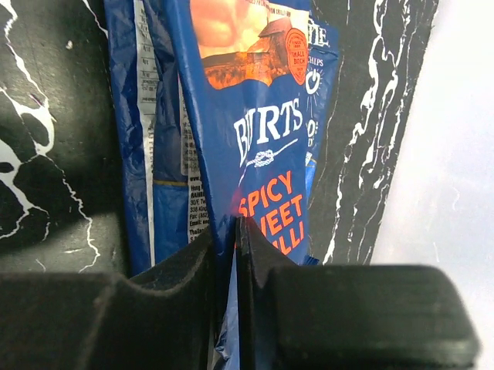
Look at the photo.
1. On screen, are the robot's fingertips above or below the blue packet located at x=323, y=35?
below
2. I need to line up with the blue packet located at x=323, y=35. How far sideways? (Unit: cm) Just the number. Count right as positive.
+6.1
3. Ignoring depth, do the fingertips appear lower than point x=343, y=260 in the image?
no
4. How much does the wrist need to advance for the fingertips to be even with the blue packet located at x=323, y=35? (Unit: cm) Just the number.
12.4
